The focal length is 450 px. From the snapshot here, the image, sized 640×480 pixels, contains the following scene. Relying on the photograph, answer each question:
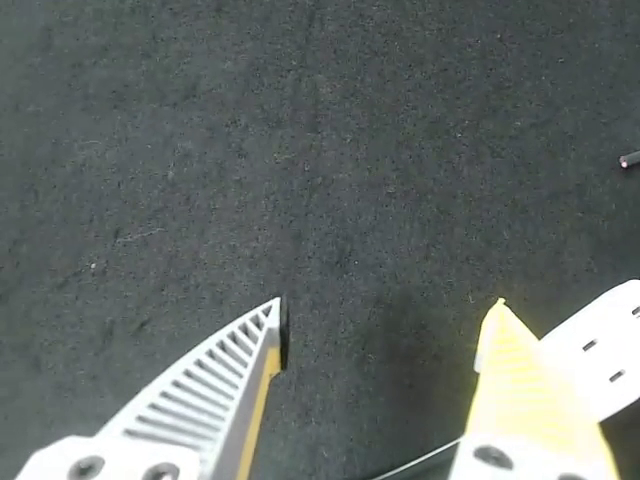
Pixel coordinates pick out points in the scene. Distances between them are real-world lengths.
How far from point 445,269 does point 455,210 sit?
0.03 meters

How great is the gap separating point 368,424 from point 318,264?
63 mm

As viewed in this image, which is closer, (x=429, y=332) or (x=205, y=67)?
(x=429, y=332)

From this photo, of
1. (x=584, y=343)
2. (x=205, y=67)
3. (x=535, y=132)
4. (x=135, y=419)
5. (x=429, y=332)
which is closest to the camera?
(x=135, y=419)

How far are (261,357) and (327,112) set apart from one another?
137mm

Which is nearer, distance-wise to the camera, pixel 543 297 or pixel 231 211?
pixel 543 297

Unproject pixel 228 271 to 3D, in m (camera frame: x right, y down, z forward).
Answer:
(-0.034, 0.016, 0.191)

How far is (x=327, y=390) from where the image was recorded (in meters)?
0.17

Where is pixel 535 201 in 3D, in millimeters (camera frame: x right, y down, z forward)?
(93, -14, 188)

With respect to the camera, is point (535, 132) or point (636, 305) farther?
point (535, 132)

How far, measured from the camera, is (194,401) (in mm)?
89

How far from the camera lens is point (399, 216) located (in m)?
0.19

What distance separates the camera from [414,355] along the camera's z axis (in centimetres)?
17.3

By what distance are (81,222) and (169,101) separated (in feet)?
0.23

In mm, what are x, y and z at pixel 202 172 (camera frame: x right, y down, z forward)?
(-49, -28, 207)

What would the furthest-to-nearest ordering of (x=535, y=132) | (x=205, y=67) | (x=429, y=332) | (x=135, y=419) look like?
1. (x=205, y=67)
2. (x=535, y=132)
3. (x=429, y=332)
4. (x=135, y=419)

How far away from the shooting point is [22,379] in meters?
0.18

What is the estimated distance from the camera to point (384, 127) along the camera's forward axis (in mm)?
205

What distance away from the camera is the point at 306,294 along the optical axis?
18.5cm

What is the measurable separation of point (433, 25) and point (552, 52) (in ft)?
0.18

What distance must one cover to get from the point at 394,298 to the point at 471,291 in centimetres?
3.0

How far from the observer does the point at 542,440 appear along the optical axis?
0.273 feet

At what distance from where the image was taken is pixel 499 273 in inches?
7.09
